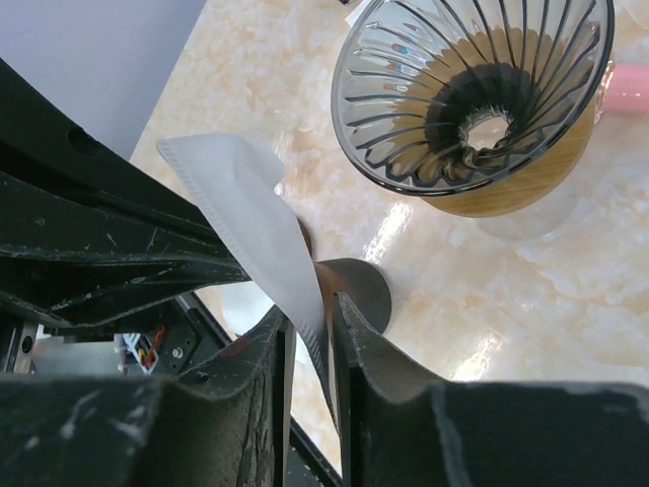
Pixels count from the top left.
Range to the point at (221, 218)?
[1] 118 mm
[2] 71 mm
1
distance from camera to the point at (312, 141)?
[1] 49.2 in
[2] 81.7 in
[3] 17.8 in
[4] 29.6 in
3
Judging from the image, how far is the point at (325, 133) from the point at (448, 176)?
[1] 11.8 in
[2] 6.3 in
1
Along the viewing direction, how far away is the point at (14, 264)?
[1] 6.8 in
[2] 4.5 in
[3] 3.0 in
2
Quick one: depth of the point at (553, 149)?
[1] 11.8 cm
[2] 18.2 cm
2
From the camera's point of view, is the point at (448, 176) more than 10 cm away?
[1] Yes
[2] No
1
